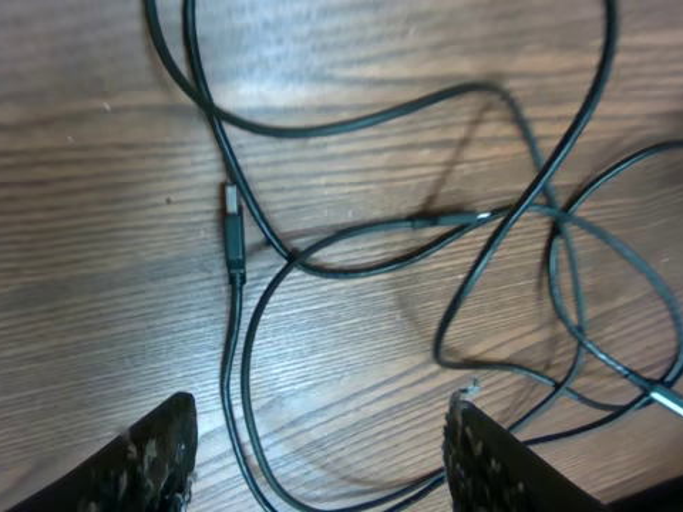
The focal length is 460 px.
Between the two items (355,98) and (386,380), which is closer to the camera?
(355,98)

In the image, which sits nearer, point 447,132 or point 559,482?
point 559,482

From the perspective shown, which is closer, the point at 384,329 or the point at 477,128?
the point at 477,128

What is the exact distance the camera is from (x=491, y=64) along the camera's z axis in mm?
228

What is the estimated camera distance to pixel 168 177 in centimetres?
19.8

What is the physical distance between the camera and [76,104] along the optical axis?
0.584ft

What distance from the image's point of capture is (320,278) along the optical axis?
238 millimetres

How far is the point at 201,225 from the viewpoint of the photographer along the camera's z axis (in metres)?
0.210

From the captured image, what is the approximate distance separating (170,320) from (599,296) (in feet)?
0.876

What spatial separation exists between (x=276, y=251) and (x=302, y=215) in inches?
0.84

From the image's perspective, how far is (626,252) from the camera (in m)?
0.301

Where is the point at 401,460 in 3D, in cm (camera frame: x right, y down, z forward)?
(3.9, 13.4, 30.3)

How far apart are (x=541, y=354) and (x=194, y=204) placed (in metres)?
0.241

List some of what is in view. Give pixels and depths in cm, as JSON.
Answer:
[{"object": "plug", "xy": [234, 233], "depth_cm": 21.0}]

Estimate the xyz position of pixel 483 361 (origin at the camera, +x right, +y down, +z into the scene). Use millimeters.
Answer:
(90, 67, 295)

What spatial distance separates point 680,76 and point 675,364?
0.216m

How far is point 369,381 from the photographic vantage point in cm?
27.2

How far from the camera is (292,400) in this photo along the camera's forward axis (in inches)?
10.21
